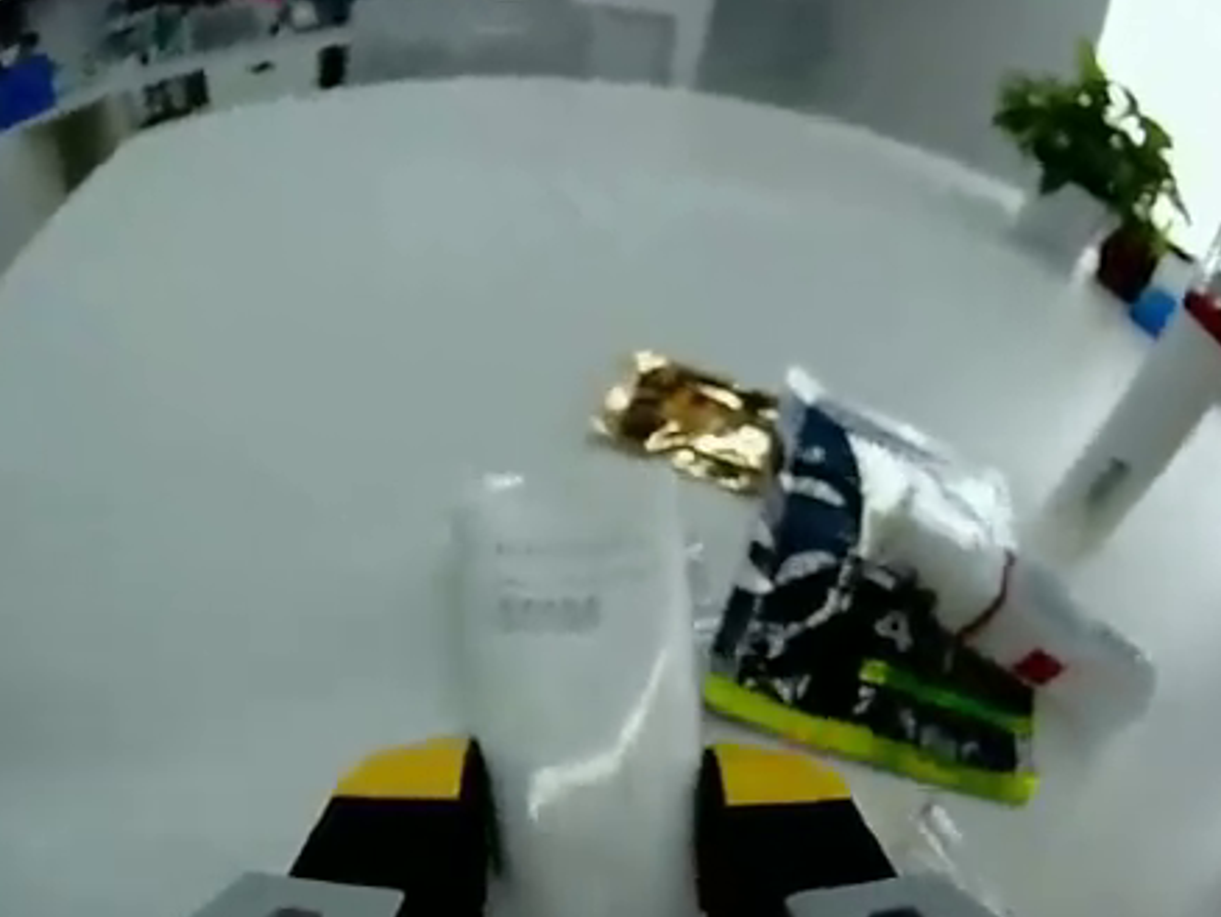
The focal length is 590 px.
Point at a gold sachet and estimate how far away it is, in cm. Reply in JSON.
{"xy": [678, 413], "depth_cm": 22.3}
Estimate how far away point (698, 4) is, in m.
1.956
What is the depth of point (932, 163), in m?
0.963
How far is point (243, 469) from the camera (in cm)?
18.1
